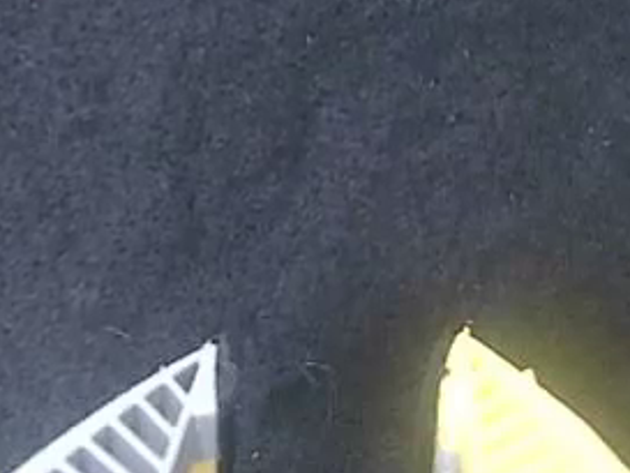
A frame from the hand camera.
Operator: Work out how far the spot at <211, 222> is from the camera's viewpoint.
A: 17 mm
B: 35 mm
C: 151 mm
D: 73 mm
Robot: C
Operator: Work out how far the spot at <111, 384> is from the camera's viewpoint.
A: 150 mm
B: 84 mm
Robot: A
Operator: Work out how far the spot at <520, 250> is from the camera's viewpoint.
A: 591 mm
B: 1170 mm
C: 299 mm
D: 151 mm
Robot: D
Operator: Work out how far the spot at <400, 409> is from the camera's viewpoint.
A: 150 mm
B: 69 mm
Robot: A
